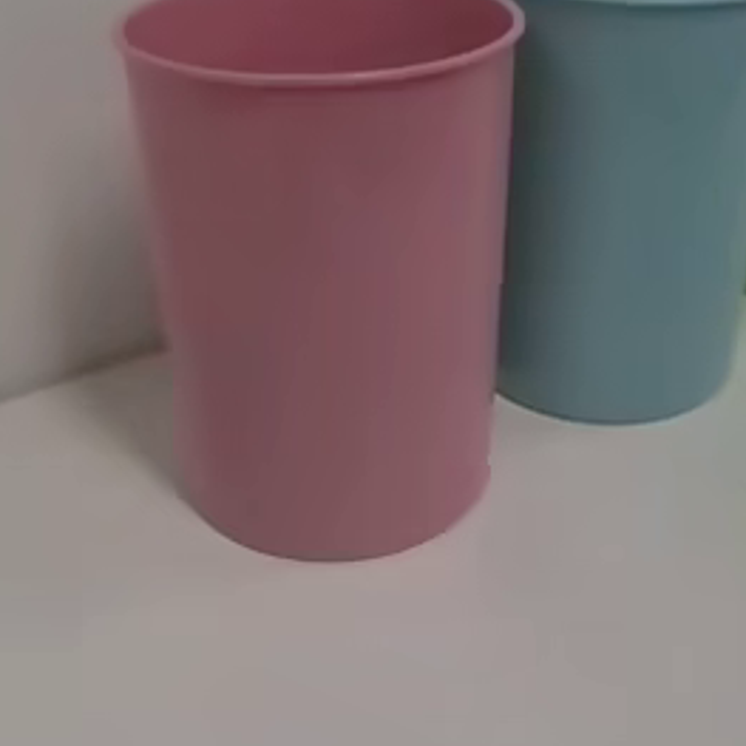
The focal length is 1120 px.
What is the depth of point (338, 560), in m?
0.493
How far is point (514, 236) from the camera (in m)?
0.557
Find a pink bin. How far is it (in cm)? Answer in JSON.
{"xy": [327, 211], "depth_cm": 40.9}
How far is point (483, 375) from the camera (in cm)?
50.3
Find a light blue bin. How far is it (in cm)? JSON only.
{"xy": [642, 103], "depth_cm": 49.6}
